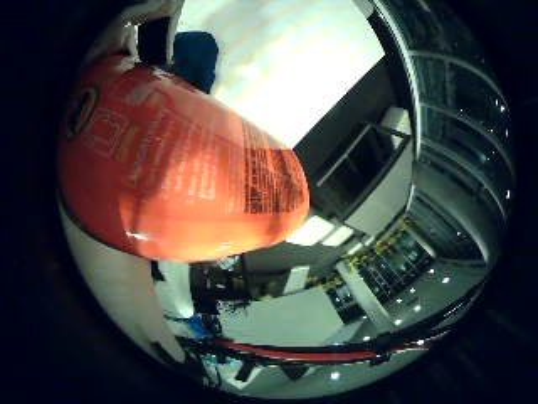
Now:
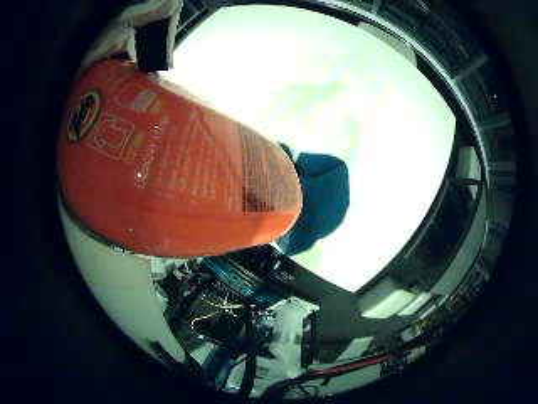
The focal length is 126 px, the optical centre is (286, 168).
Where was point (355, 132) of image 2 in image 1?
[284, 53]
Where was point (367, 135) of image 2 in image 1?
[298, 58]
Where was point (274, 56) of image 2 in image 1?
out of view
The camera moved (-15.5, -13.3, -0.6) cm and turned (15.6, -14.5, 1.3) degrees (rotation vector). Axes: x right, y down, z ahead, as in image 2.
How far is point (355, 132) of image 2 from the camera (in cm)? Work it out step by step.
Same point in image 1: (284, 53)
Lens distortion: too large to triangulate
Depth ≈ 37.1 cm
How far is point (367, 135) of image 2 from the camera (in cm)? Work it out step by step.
Same point in image 1: (298, 58)
Lens distortion: too large to triangulate
Depth ≈ 36.9 cm
